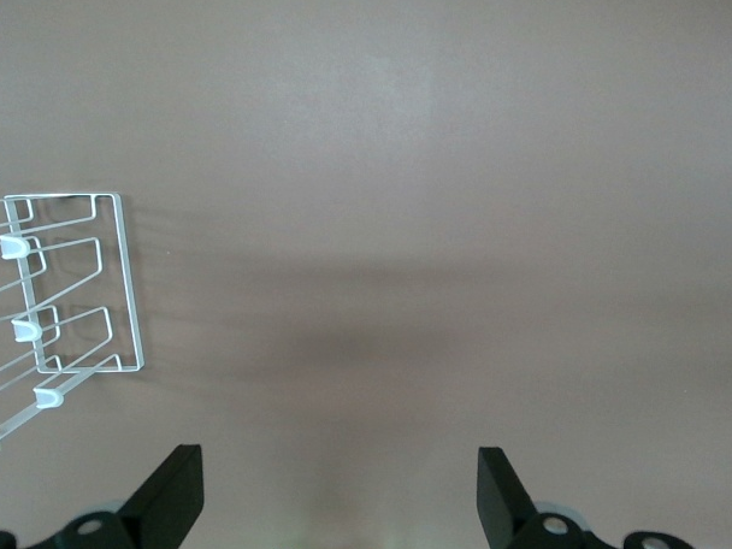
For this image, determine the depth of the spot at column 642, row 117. roughly 0.540 m
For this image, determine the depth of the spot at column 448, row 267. roughly 0.584 m
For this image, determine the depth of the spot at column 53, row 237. roughly 0.576 m
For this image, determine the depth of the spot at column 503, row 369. roughly 0.613 m
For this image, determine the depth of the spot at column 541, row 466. roughly 0.646 m
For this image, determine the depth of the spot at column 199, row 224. roughly 0.575 m
